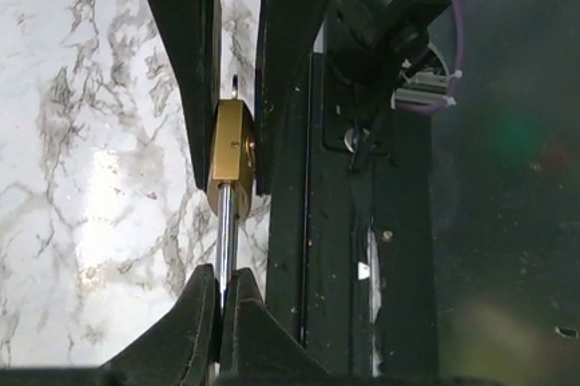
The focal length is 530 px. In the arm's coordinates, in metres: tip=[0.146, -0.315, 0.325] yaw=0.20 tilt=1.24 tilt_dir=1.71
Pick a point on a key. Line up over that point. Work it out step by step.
Key: at (221, 238)
Where the gripper would land: (225, 277)
Error right in the image ≈ -0.002 m
Error up in the image ≈ 0.009 m
Image right, in the arm's axes = (cos(yaw), sin(yaw)) = (cos(0.20), sin(0.20)) = (0.980, 0.199)
Image up, in the arm's axes = (-sin(yaw), cos(yaw)) = (-0.199, 0.980)
Move = error right · image right + error up · image up = -0.002 · (0.980, 0.199) + 0.009 · (-0.199, 0.980) = (-0.004, 0.008) m
Goal = tip + move = (0.146, -0.315) + (-0.004, 0.008) = (0.142, -0.307) m
Distance to move = √((-0.004)² + 0.008²) = 0.009 m
Lined up before the move (within 0.02 m)? 0.009 < 0.02, so yes
